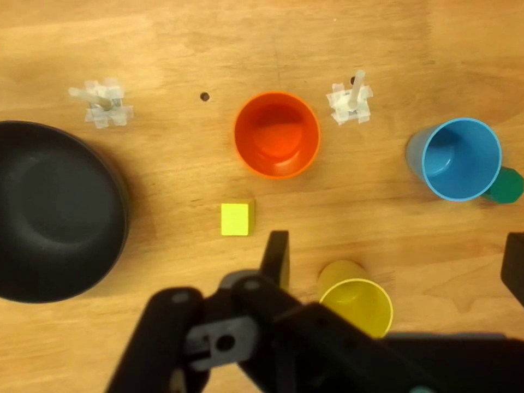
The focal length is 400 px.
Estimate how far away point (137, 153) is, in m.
0.426
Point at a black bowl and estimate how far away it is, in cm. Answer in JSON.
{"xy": [51, 207], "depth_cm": 42.4}
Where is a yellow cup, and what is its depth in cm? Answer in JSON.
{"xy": [358, 305], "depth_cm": 46.1}
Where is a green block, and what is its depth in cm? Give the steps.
Location: (506, 186)
Endpoints: (496, 203), (518, 172)
Apparent size = √((518 - 496)² + (203 - 172)²) = 38 px
Real size ≈ 4.0 cm
Distance = focal length · real size / apparent size = 400 · 4.0 / 38 = 42.1 cm
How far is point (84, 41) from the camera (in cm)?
39.9
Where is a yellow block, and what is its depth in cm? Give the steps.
Location: (236, 219)
Endpoints: (221, 218), (255, 218)
Apparent size = 255 - 221 = 34 px
Real size ≈ 3.6 cm
Distance = focal length · real size / apparent size = 400 · 3.6 / 34 = 42.4 cm
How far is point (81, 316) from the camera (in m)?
0.456
